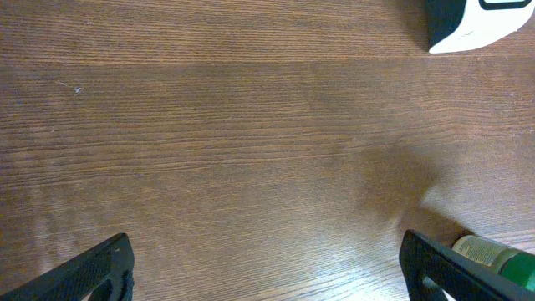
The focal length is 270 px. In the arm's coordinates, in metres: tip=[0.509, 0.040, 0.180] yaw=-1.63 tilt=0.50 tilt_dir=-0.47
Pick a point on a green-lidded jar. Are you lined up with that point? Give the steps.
Green-lidded jar: at (510, 262)
Going straight down, the gripper lands at: (227, 184)
Error right in the picture: about 0.286 m
Error up in the picture: about -0.078 m
Picture right, in the arm's axes = (cos(yaw), sin(yaw)) = (cos(-1.63), sin(-1.63)) = (-0.059, -0.998)
Picture up, in the arm's axes = (-sin(yaw), cos(yaw)) = (0.998, -0.059)
Move = error right * picture right + error up * picture up = 0.286 * (-0.059, -0.998) + (-0.078) * (0.998, -0.059) = (-0.095, -0.281) m
Goal = tip + move = (0.509, 0.040) + (-0.095, -0.281) = (0.414, -0.241) m
Length of the move = sqrt((-0.095)^2 + (-0.281)^2) = 0.297 m
Lined up (within 0.02 m)? 0.297 >= 0.02, so no
